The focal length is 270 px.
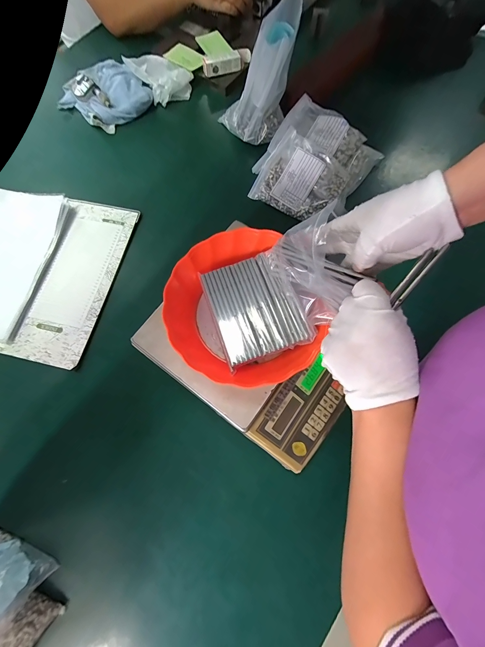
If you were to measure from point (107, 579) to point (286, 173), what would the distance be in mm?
747

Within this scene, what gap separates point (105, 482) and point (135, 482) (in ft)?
0.150

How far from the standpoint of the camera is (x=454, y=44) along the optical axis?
25.93 inches

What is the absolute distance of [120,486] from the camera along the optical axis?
426 millimetres

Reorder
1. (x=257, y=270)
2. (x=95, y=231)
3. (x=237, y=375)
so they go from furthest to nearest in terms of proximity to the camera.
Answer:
1. (x=95, y=231)
2. (x=257, y=270)
3. (x=237, y=375)

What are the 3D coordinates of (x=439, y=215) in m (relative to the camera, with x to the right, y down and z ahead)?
(0.152, -0.083, 0.210)

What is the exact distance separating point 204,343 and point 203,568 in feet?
1.079

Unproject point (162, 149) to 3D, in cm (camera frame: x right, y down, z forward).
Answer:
(-19.6, -43.0, 67.3)

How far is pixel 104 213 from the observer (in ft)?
1.893

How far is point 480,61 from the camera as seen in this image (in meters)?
0.664

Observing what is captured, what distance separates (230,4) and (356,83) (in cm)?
36.5

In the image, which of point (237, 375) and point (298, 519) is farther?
point (298, 519)

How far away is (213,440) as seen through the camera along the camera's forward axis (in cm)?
45.8

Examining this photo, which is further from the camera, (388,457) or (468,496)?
(388,457)

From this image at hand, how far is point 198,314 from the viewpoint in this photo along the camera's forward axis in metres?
0.386

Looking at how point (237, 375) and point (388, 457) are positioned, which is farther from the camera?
point (237, 375)

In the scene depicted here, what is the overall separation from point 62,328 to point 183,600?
473 millimetres

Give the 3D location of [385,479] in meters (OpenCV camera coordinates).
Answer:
(0.117, 0.128, 0.223)

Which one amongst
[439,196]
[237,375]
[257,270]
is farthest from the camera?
[257,270]

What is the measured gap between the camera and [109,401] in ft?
1.557

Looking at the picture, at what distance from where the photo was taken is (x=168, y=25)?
0.731 meters

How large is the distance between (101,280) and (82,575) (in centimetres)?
47.5

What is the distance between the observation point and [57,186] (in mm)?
650
